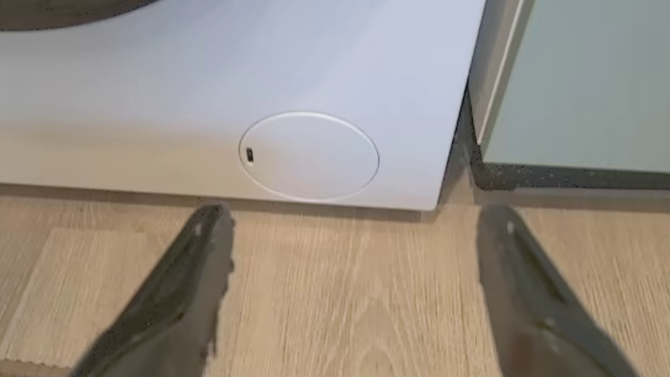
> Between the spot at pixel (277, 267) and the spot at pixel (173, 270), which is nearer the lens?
The spot at pixel (173, 270).
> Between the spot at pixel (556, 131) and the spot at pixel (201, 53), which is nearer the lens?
The spot at pixel (201, 53).
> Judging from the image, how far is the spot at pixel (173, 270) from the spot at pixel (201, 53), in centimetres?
Approximately 33.0 cm.
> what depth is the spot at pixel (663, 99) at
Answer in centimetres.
Approximately 44.2 cm.
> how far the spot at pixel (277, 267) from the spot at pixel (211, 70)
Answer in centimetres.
Approximately 19.9 cm.
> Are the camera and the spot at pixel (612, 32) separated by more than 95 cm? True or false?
False.
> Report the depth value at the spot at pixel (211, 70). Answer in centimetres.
Approximately 41.4 cm.
